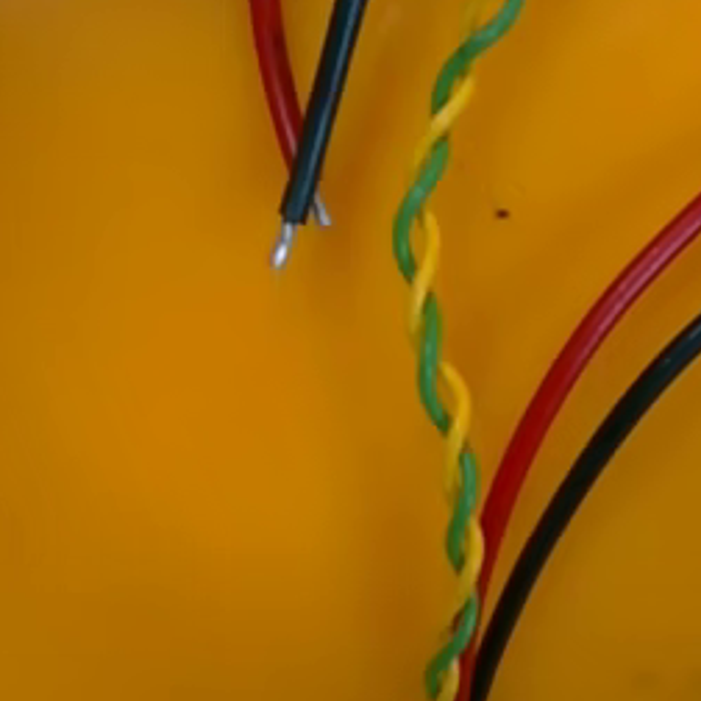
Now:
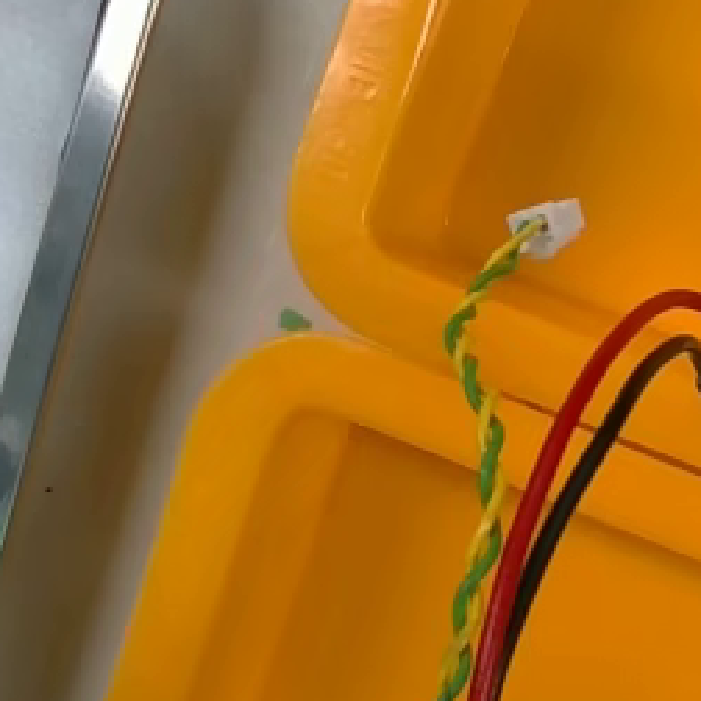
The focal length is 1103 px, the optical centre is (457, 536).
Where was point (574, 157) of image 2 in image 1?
out of view
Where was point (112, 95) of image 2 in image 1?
out of view
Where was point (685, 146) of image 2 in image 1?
out of view
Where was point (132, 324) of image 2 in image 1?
out of view
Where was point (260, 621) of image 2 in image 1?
out of view
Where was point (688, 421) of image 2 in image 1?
out of view
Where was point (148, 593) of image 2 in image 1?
out of view
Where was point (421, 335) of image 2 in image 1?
out of view
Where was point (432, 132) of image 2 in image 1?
out of view
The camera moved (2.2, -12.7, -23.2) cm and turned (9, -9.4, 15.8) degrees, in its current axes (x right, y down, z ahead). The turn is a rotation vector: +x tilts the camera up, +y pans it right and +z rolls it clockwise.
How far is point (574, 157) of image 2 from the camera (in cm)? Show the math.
Same point in image 1: out of view, so can't triangulate
Depth ≈ 25.7 cm
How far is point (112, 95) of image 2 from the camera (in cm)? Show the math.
Same point in image 1: out of view, so can't triangulate
Depth ≈ 23.5 cm
